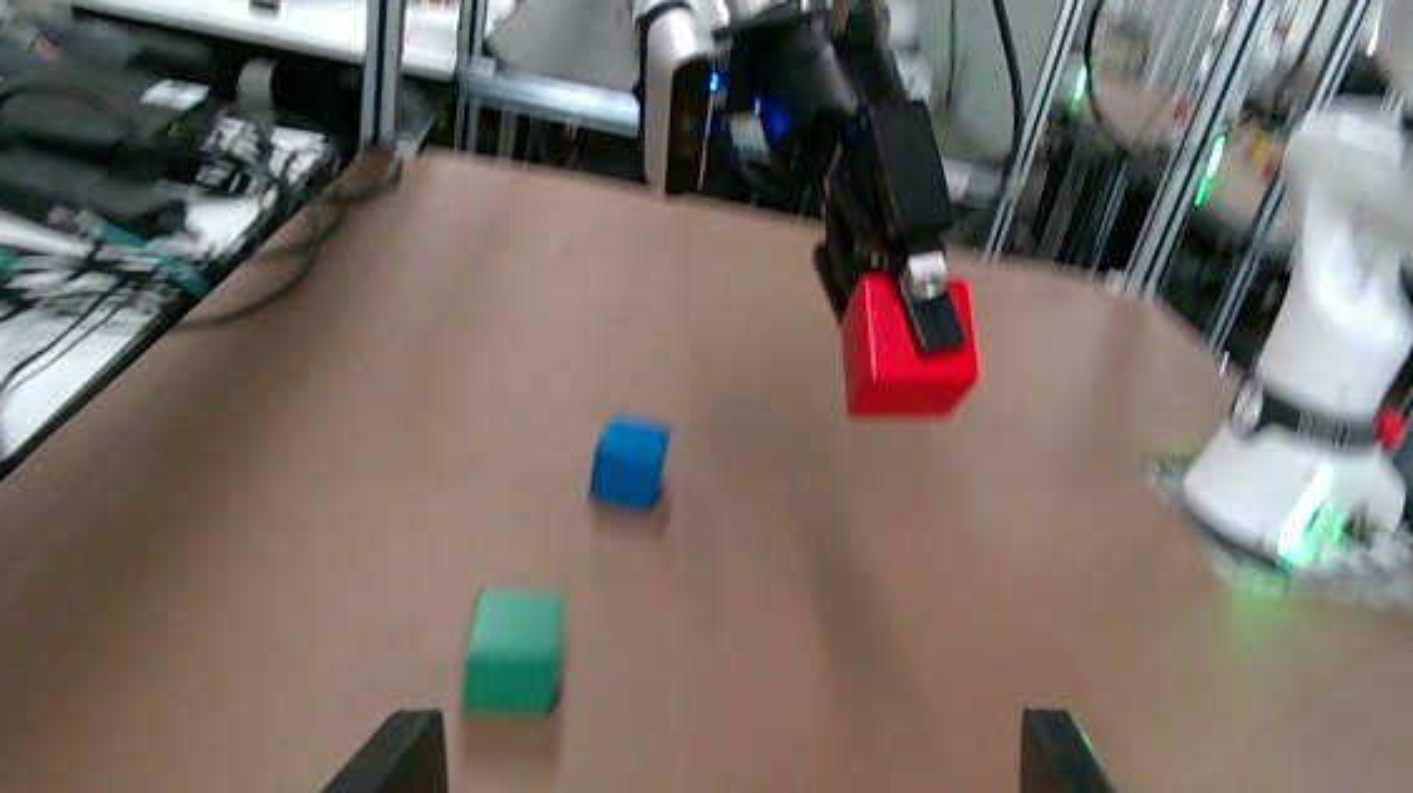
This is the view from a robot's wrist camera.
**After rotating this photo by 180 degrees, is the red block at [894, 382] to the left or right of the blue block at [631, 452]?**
left

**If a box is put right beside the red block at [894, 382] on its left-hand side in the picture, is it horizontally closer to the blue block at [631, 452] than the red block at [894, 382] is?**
yes

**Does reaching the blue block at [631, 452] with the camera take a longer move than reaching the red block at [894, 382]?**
yes

